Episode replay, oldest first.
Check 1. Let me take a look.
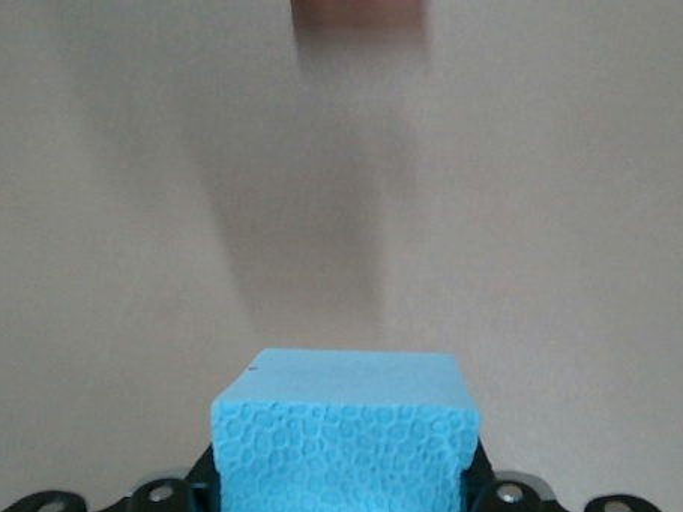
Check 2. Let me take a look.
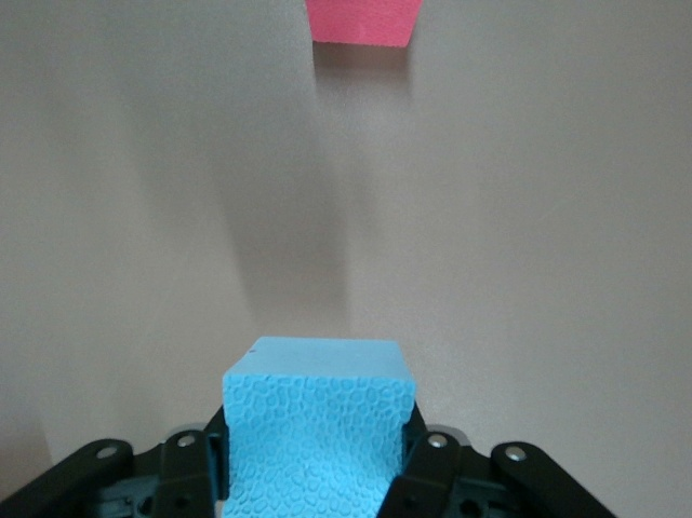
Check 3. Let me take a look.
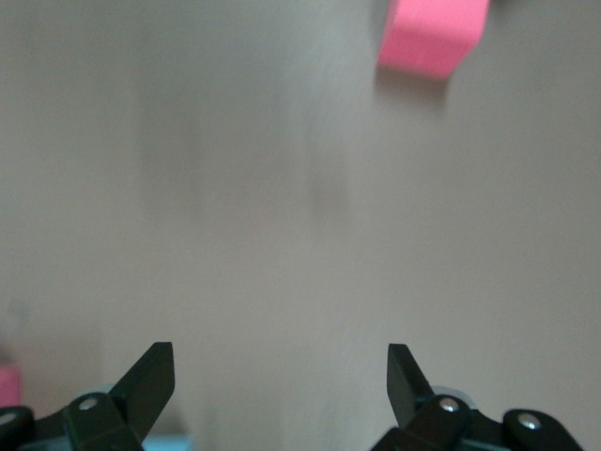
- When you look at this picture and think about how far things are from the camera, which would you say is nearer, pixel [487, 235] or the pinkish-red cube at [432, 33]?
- The pinkish-red cube at [432, 33].
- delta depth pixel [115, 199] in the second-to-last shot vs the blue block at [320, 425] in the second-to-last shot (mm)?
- About 151 mm.
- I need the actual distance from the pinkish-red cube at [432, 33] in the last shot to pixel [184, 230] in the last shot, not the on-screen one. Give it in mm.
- About 236 mm.
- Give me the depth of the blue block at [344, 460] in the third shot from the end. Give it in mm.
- About 121 mm.
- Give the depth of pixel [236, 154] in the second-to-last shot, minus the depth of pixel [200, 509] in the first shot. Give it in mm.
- 145 mm.
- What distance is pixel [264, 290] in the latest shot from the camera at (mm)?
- About 301 mm.
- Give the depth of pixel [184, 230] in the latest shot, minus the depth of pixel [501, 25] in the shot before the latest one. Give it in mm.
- 41 mm.
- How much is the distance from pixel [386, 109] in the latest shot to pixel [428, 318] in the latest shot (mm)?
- About 177 mm.
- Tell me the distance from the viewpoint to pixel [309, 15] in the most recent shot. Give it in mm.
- About 302 mm.
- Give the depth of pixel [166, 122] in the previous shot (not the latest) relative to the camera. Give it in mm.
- About 268 mm.
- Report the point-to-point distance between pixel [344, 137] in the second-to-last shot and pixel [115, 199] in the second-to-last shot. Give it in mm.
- About 155 mm.
